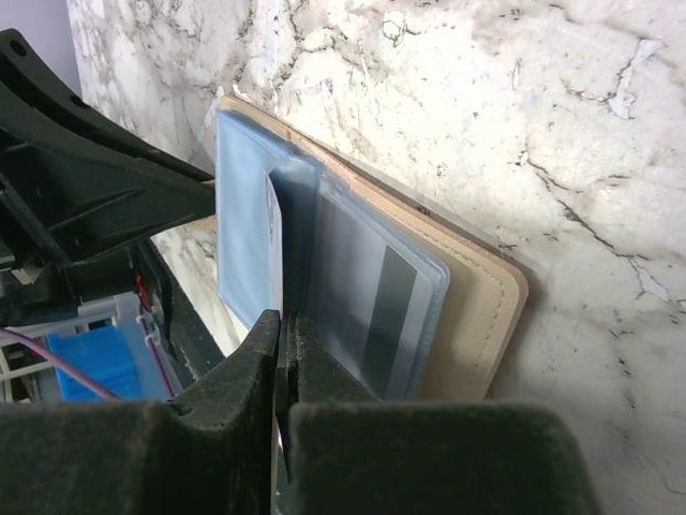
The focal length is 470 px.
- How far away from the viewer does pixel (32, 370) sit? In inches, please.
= 87.7
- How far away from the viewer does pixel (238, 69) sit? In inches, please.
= 7.5
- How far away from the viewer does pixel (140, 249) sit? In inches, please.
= 17.2
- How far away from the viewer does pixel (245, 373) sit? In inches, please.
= 3.5
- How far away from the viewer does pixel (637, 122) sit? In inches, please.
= 3.1
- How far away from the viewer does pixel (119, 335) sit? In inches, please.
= 31.6
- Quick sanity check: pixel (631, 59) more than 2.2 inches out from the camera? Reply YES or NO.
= YES
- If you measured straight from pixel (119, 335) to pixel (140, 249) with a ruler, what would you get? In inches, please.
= 17.5
